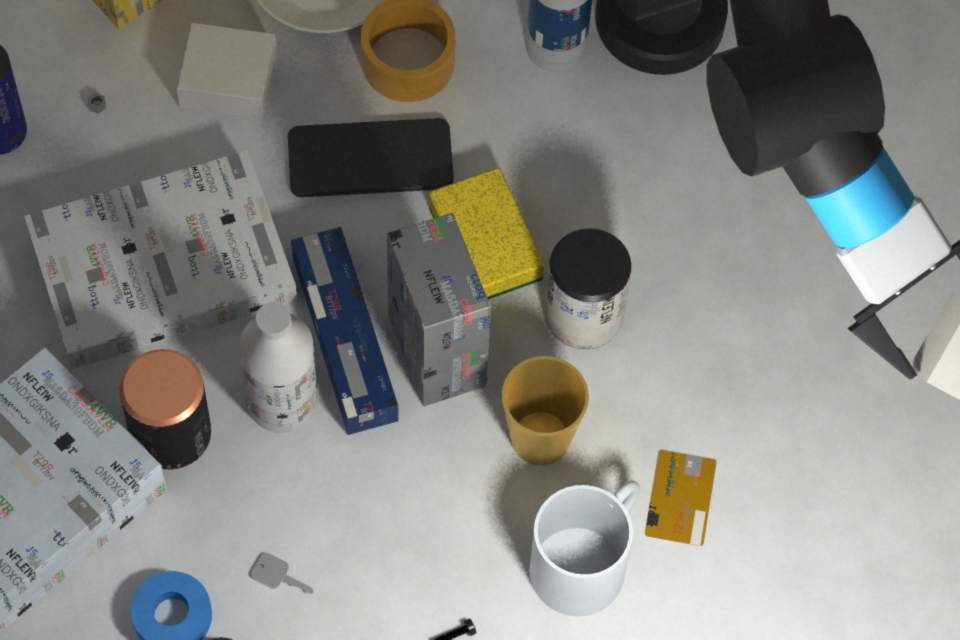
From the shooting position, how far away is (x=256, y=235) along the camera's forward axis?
2532mm

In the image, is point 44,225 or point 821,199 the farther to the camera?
point 44,225

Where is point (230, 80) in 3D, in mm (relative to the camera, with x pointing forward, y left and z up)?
(2599, 239, 229)

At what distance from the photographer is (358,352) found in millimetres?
2481

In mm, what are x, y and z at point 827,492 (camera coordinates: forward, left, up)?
(2473, -317, -157)

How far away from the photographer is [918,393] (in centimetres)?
251.7

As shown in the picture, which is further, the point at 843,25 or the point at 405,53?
the point at 405,53

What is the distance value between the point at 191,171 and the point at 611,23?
434 mm

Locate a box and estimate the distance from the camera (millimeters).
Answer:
(227, 70), 2603 millimeters

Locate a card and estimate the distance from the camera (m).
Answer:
[680,497], 2.467 m

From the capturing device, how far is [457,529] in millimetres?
2450

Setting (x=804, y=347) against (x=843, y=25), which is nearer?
(x=843, y=25)

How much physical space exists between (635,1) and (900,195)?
519 mm

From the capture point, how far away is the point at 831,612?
2424mm

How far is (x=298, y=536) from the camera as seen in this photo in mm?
2444

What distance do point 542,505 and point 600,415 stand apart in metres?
0.174

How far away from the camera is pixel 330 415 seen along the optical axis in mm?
2495

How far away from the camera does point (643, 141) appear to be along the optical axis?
8.608 ft

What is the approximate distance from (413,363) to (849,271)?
495 millimetres
